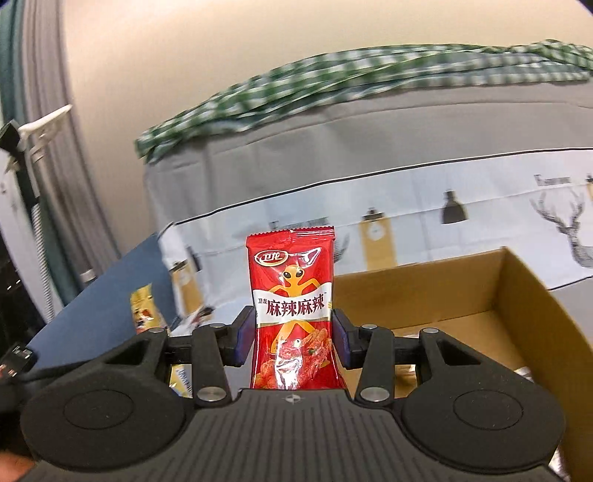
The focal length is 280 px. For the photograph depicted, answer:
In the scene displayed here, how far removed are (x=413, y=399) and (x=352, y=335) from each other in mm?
52

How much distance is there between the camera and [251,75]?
0.661m

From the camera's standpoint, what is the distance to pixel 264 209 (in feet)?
1.926

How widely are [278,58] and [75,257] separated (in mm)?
851

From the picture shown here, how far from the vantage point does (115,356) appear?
0.067 m

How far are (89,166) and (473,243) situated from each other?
121.5 centimetres

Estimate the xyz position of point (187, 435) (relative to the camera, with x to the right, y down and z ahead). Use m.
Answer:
(-0.020, 0.036, 0.042)

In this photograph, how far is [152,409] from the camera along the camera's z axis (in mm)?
47

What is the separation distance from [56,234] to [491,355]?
1.073m

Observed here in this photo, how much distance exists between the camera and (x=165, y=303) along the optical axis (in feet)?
1.656

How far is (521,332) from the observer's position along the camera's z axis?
0.248m

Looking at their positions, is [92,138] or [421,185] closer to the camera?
[421,185]

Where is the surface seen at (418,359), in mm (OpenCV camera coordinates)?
(43, 38, 83)

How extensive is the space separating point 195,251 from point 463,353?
629 mm

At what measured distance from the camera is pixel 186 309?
54.0 centimetres

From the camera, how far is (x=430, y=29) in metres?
0.519

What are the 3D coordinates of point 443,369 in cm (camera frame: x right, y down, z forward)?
(4.1, 3.3, 6.2)

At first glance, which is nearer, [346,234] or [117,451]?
[117,451]

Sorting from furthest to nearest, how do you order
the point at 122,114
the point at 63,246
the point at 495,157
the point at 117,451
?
the point at 122,114 → the point at 63,246 → the point at 495,157 → the point at 117,451

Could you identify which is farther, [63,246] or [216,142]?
[63,246]

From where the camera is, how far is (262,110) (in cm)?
53.8

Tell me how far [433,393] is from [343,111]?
56.0cm

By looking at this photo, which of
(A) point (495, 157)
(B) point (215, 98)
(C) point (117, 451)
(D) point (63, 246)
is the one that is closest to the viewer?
(C) point (117, 451)
